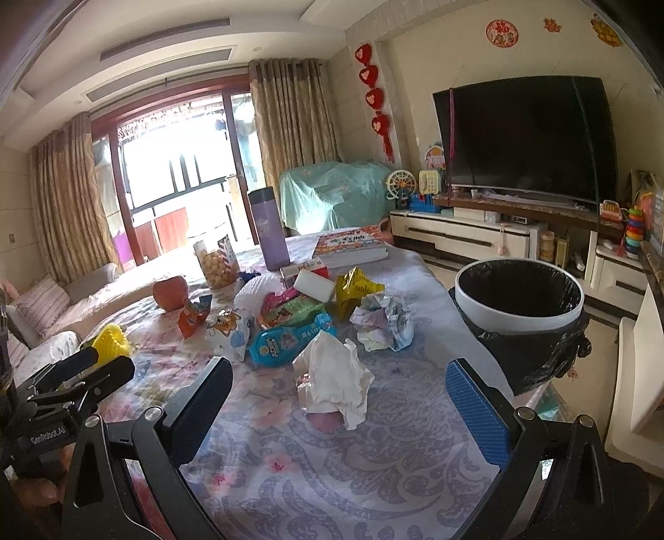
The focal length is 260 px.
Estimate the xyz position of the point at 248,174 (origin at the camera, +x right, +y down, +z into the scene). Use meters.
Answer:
(-0.935, -1.177, 2.415)

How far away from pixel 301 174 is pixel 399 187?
959 mm

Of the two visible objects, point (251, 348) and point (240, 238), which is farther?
point (240, 238)

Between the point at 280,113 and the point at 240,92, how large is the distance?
524 millimetres

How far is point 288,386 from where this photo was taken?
265 mm

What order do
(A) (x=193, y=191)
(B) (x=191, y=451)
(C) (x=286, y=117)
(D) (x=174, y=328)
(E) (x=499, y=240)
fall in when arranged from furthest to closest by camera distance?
(A) (x=193, y=191) → (C) (x=286, y=117) → (E) (x=499, y=240) → (D) (x=174, y=328) → (B) (x=191, y=451)

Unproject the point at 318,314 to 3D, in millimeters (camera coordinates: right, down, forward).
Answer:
(-26, 37, 339)

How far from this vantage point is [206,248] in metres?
0.538

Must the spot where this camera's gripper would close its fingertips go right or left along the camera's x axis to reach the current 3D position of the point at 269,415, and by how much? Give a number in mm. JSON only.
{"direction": "left", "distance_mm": 69}

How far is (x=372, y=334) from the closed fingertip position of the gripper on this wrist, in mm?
178

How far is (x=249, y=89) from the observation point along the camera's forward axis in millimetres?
1986

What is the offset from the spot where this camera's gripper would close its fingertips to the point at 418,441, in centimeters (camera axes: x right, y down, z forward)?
(6.5, 8.9, 4.4)

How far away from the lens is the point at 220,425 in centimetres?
22.3

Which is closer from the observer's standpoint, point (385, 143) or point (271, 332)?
point (271, 332)

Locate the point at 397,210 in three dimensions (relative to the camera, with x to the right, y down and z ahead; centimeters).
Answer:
(48.1, -60.2, 195.0)

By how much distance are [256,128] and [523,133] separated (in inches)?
90.41

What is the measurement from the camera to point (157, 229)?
2.801 m

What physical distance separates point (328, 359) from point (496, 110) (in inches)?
64.42

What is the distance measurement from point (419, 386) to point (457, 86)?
199.7 cm

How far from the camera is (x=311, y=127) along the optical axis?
2370 millimetres

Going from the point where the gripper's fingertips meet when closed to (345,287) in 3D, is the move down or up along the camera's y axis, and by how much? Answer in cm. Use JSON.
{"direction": "up", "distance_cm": 3.5}

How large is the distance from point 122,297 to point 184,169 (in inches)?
102.16

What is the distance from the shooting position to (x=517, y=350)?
226mm

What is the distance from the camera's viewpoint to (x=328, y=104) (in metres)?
2.336

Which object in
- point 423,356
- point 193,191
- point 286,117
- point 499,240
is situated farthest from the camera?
point 193,191

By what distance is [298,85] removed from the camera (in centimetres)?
209.4
